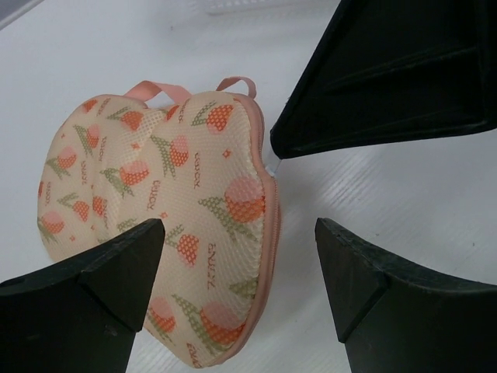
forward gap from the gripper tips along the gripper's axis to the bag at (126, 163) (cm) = 8
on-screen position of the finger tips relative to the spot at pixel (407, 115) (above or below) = below
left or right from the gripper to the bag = left
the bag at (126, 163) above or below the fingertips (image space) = above
